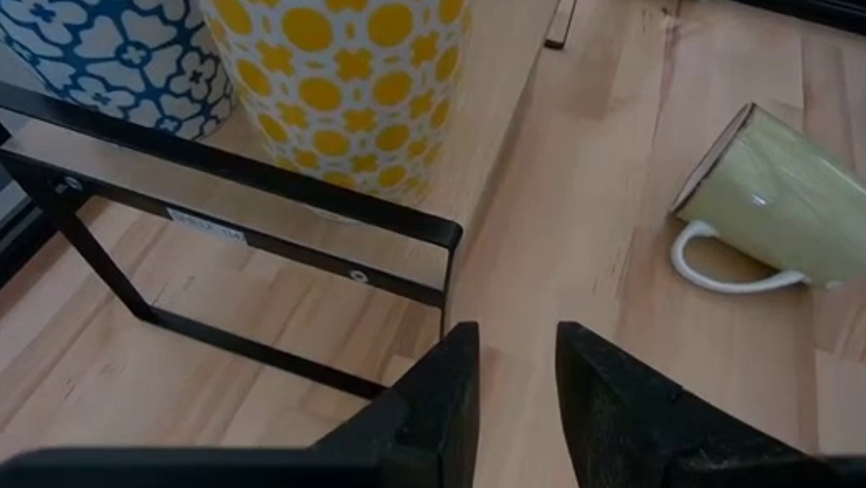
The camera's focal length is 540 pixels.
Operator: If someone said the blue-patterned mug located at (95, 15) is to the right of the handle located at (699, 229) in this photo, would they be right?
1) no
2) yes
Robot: 1)
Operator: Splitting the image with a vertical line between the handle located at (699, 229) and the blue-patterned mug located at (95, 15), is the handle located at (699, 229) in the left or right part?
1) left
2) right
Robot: 2)
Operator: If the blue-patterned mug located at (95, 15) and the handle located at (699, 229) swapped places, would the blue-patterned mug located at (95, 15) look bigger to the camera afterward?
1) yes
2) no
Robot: 2)
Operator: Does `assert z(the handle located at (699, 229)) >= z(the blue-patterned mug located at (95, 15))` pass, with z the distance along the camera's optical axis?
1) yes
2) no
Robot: 1)
